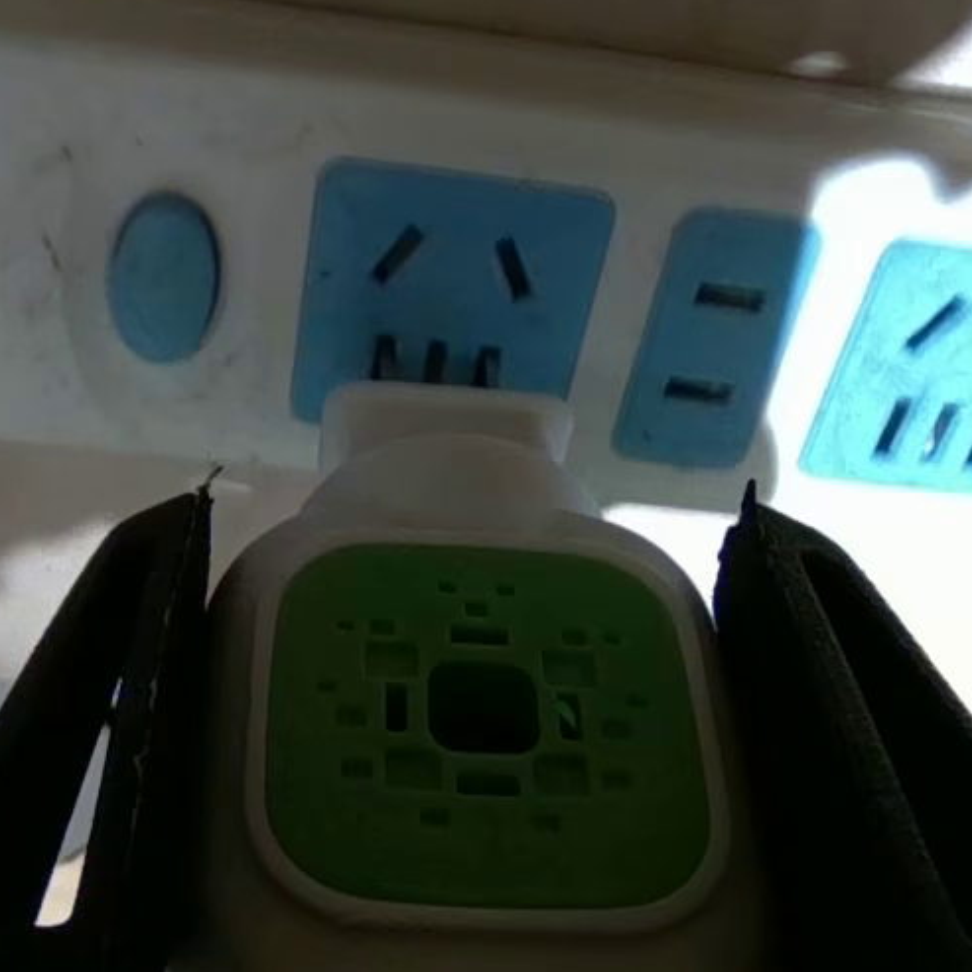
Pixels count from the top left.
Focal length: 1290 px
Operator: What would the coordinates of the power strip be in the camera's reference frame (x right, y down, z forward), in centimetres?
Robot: [-4.0, -4.3, 14.4]
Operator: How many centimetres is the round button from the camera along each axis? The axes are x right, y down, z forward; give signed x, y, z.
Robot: [-2.2, -3.6, 14.4]
